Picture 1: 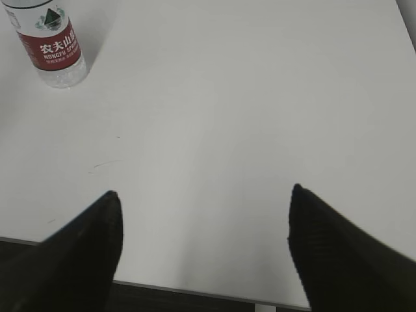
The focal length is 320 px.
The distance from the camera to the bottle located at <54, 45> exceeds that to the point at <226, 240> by 5 cm.
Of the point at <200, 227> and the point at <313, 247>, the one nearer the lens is the point at <313, 247>.
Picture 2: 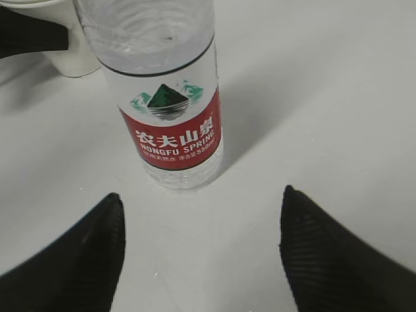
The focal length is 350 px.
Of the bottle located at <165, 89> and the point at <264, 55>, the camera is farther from the point at <264, 55>.
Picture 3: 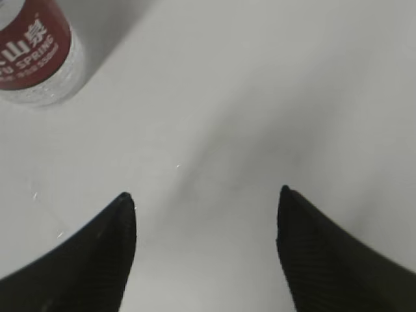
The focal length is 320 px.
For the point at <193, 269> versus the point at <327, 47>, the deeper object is the point at <327, 47>.
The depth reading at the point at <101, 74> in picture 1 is 46 cm.
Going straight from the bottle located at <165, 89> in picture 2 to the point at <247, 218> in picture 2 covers 12 cm.
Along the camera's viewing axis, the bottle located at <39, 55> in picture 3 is 17 cm out.
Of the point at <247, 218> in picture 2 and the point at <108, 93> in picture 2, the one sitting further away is the point at <108, 93> in picture 2.
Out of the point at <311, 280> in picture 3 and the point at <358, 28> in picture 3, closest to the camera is the point at <311, 280> in picture 3.
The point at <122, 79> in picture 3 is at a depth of 23 cm.
